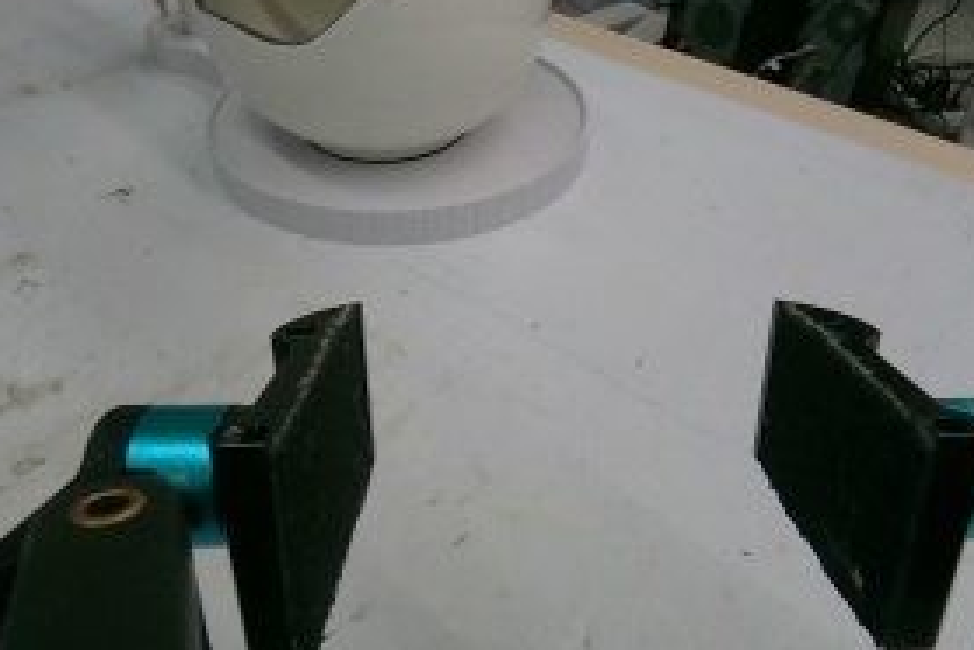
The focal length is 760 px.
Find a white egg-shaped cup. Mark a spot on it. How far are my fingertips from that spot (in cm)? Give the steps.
Where the fingertips would meet: pixel (565, 445), depth: about 11.2 cm
White egg-shaped cup: pixel (378, 71), depth: about 25.6 cm
Ahead = object depth - fingertip depth = 25.6 - 11.2 = 14.4 cm
Right of the fingertips: about -5.2 cm
Down from the fingertips: about -11.8 cm
Straight-line distance = sqrt(ahead^2 + right^2 + down^2) = sqrt(14.4^2 + (-5.2)^2 + (-11.8)^2) = 19.3 cm
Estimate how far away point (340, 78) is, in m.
0.26
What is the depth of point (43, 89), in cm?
37.7
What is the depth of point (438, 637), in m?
0.18
